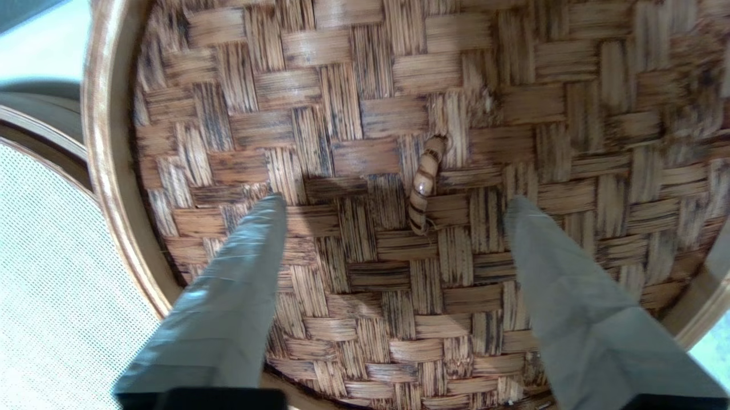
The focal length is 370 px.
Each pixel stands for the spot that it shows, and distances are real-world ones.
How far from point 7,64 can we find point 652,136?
0.362m

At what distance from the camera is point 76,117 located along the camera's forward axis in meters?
0.203

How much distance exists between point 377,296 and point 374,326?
0.052 ft

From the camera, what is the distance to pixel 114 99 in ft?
0.463

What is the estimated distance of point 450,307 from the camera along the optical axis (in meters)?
0.161

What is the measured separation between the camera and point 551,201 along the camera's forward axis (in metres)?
0.145

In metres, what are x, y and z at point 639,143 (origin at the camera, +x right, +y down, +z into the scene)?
(0.104, -0.024, 0.138)

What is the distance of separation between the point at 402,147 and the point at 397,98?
0.060ft

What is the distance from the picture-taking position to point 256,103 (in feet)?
0.462

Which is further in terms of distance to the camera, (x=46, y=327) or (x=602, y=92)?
(x=46, y=327)

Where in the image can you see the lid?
(365, 170)

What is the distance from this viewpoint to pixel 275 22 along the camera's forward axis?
0.438 feet

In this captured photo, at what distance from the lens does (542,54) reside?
13.0 centimetres

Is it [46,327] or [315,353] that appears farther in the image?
[46,327]

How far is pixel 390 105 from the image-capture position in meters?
0.138

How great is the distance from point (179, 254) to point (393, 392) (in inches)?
4.74

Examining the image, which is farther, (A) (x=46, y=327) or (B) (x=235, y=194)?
(A) (x=46, y=327)

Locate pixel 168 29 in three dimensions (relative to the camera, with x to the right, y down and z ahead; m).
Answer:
(-0.076, -0.068, 0.138)
